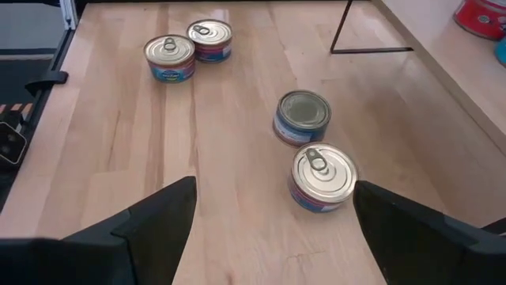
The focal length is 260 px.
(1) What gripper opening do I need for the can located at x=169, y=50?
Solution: 7.7cm
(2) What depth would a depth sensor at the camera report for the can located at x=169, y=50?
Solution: 43.9cm
